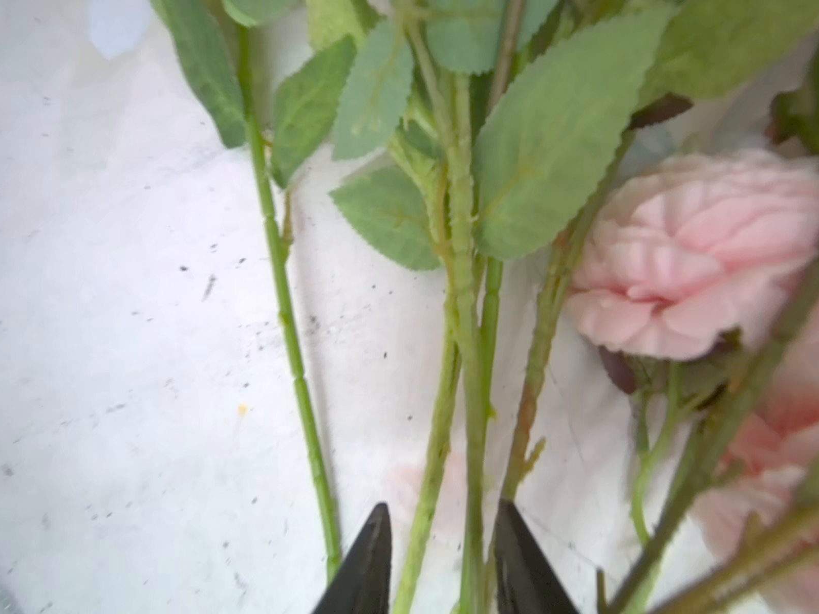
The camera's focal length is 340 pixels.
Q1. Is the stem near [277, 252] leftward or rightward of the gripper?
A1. Left

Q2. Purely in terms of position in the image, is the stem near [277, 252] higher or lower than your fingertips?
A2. Higher

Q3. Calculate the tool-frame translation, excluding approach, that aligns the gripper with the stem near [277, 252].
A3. Left by 6.4 centimetres; up by 5.2 centimetres

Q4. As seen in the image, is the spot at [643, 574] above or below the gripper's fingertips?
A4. Below

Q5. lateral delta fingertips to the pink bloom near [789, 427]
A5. Right by 8.2 centimetres

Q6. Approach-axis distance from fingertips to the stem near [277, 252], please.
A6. Approximately 6.3 centimetres

